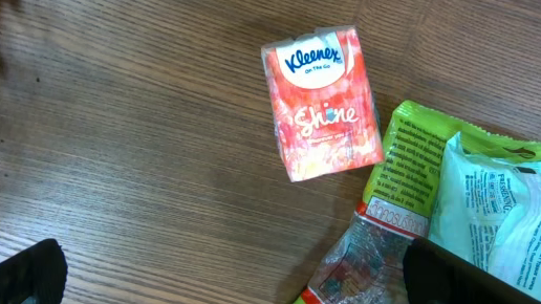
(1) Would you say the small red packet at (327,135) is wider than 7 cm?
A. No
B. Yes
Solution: A
